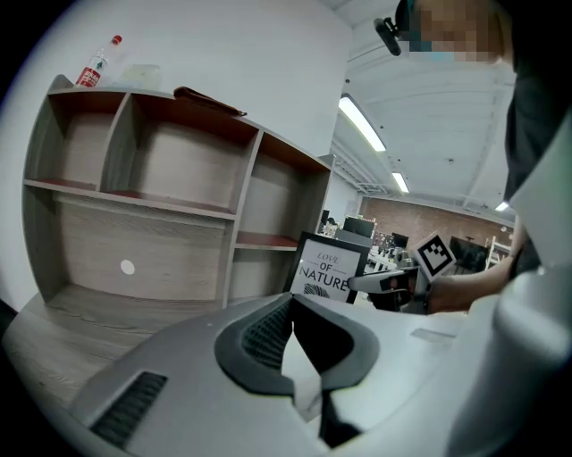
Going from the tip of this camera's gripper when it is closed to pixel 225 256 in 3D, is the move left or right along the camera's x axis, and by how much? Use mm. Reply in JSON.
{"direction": "left", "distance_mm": 170}

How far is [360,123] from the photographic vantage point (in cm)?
137.8

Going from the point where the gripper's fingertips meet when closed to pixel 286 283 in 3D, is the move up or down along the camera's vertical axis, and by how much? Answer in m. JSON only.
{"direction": "down", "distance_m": 0.077}

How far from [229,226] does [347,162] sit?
13.168 feet

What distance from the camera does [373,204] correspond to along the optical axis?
421.2 cm

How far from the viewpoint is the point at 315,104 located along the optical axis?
0.470 metres

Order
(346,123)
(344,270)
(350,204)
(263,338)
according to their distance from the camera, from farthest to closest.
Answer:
(350,204) > (346,123) > (344,270) > (263,338)

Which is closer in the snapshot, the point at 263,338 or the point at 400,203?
the point at 263,338

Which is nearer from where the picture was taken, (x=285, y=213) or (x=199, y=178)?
(x=199, y=178)

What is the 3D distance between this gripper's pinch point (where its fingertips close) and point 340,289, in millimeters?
191

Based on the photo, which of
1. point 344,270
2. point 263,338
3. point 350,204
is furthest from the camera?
point 350,204

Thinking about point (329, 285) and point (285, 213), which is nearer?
point (329, 285)

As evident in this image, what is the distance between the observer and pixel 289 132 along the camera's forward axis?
1.462 ft

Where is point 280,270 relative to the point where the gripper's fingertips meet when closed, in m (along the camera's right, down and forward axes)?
(-0.041, 0.131, 0.460)

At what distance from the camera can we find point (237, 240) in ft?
1.081

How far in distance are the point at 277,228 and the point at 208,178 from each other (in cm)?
29.1

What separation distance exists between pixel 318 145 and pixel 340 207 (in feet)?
13.260

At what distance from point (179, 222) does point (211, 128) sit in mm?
276

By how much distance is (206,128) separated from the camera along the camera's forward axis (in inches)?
11.09

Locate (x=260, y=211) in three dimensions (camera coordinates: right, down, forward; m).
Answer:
(-0.095, -0.058, 0.462)

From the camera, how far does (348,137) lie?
236.0cm

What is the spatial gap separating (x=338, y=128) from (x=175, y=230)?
299.8 centimetres

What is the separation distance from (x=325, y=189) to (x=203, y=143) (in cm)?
40.2

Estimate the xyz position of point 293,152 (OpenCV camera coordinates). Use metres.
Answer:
(0.017, -0.218, 0.359)

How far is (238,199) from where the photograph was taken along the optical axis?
0.299 m

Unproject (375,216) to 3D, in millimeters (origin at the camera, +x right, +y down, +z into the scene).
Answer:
(2990, -383, 4109)

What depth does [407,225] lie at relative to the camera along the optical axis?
3.319 meters
